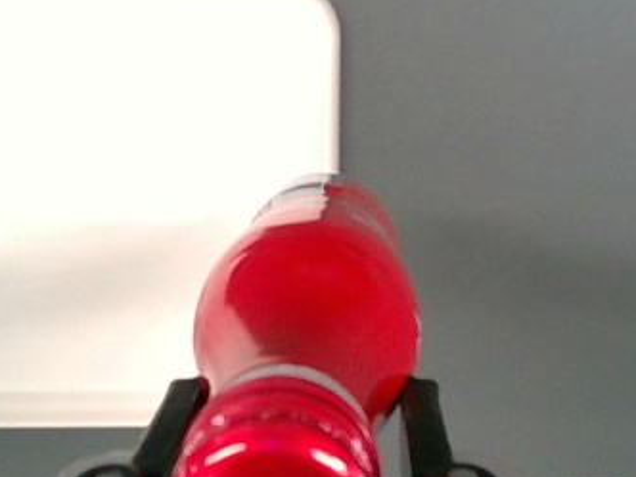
Please tell me the depth of point (x=161, y=117) as seen from the camera. Use a full sentence.

From where the picture was taken, point (x=161, y=117) is about 16.8 inches away.

Please tell me the depth of point (x=633, y=138) as seen from the camera. Use a full sentence.

From where the picture was taken, point (x=633, y=138) is about 17.4 inches away.

Please tell me the depth of point (x=27, y=71) as seen from the camera. Use a full sentence.

From where the picture was taken, point (x=27, y=71) is about 16.5 inches away.

Please tell me the depth of point (x=282, y=54) as seen from the camera. Use a full sentence.

From where the picture was taken, point (x=282, y=54) is about 16.6 inches away.

